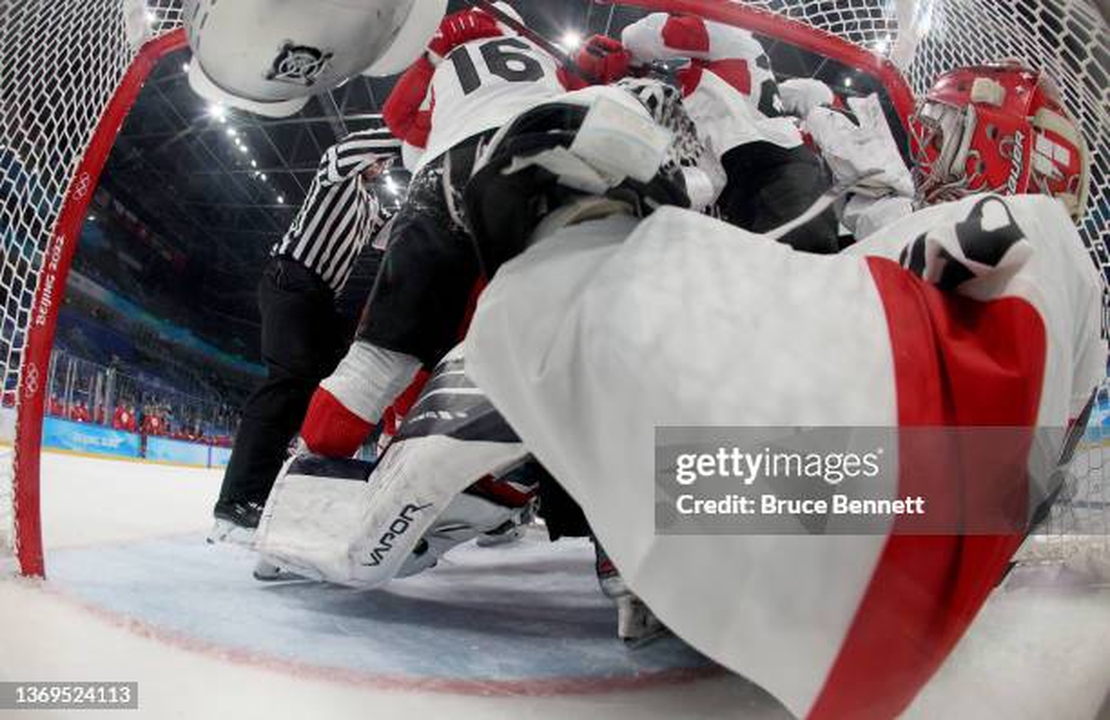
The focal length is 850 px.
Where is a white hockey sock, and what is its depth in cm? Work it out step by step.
Position in the image: (370, 379)
Edge pixels: (332, 394), (419, 361)
Apparent size = sqrt((419 - 332)^2 + (394 - 361)^2) = 93 px
Physical size: about 15.8 cm
Depth = focal length * physical size / apparent size = 850 * 15.8 / 93 = 144.4 cm
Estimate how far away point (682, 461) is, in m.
0.71
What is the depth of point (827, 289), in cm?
73.6
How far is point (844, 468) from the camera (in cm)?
71.0
